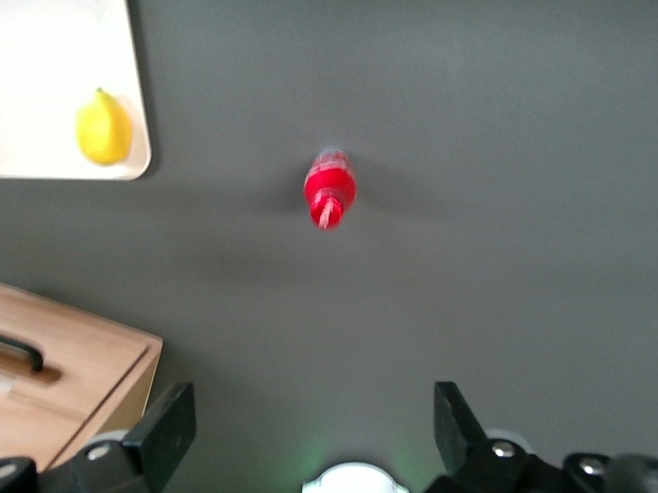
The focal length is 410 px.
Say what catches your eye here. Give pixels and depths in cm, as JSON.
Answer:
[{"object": "tray", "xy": [56, 91], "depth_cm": 47.5}]

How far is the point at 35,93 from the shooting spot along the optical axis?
0.48 metres

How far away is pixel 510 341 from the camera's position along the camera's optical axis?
57.7cm

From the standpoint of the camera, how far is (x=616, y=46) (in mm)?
434

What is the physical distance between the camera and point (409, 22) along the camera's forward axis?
435 millimetres

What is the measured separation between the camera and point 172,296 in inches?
22.50

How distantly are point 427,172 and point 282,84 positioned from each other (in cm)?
19.8

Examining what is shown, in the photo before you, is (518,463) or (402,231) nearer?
(518,463)

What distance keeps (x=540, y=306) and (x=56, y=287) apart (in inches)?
26.69

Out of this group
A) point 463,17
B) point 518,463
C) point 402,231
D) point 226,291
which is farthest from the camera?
point 226,291

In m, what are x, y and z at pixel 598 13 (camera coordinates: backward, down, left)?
(-0.423, -0.247, -0.284)

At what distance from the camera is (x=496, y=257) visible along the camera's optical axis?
52.9cm

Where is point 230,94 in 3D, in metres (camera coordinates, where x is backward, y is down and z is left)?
(-0.470, -0.175, 0.113)

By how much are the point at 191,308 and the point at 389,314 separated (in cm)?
27.9

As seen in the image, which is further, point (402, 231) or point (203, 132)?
point (402, 231)

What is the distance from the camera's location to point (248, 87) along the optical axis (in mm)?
466

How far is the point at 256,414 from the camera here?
2.123 ft

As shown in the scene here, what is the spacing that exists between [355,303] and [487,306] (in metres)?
0.18
